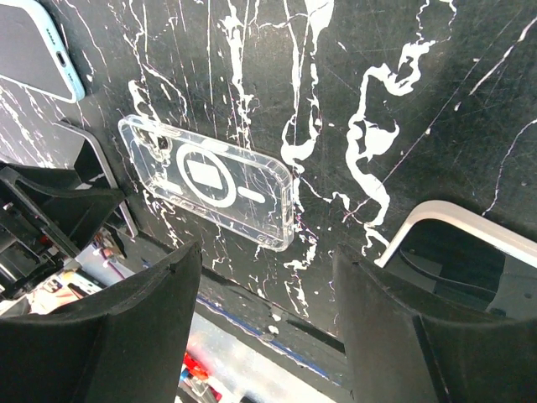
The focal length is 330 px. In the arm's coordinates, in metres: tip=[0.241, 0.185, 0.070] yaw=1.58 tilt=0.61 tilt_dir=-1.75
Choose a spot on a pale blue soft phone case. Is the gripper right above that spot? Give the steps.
Pale blue soft phone case: pixel (42, 20)
Going straight down, the gripper lands at: (325, 181)
Offset right in the image ≈ -0.225 m
Offset up in the image ≈ 0.053 m
Image right, in the arm's axes = (cos(yaw), sin(yaw)) = (cos(1.58), sin(1.58)) = (-0.009, 1.000)
Image up, in the arm's axes = (-sin(yaw), cos(yaw)) = (-1.000, -0.009)
Move = offset right · image right + offset up · image up = -0.225 · (-0.009, 1.000) + 0.053 · (-1.000, -0.009) = (-0.051, -0.225) m
Goal = tip + move = (0.241, 0.185) + (-0.051, -0.225) = (0.190, -0.040) m
Length of the move = √((-0.051)² + (-0.225)²) = 0.231 m
Lined up (within 0.02 m)? 0.231 ≥ 0.02, so no
